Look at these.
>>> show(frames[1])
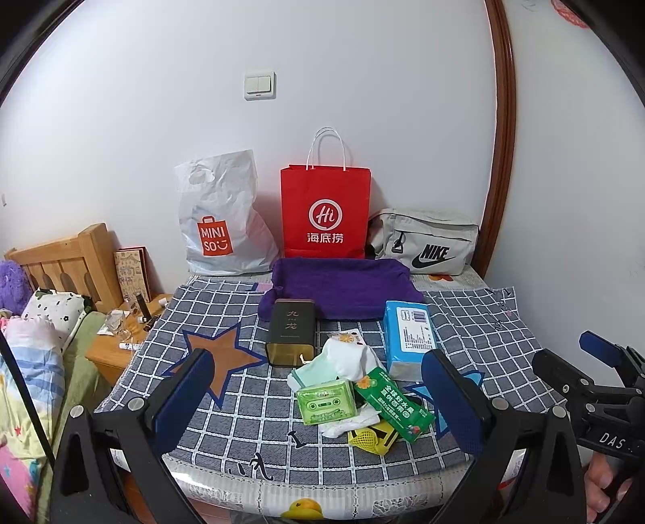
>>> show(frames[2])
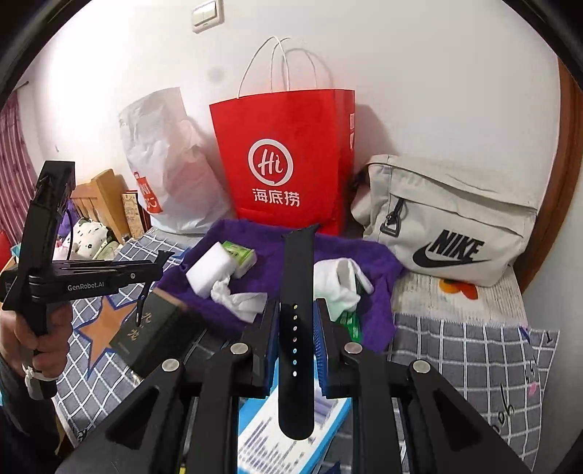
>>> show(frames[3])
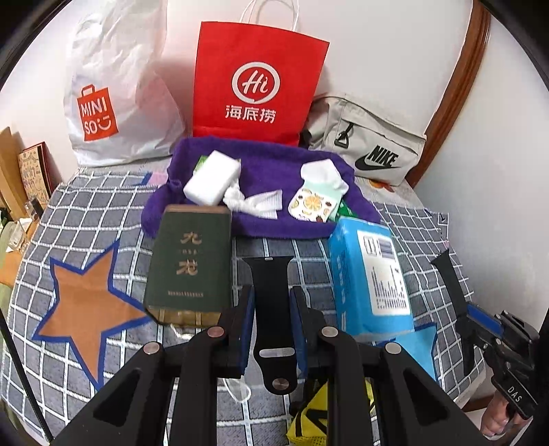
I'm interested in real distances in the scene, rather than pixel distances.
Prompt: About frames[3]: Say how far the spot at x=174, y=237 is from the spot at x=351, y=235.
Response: Approximately 0.205 m

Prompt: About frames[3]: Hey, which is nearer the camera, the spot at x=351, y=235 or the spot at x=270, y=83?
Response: The spot at x=351, y=235

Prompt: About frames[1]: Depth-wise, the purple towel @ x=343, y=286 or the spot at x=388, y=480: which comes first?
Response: The spot at x=388, y=480

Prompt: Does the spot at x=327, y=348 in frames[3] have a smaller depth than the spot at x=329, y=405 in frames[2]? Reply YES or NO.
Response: YES

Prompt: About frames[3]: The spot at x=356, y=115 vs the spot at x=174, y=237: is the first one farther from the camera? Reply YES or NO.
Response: YES

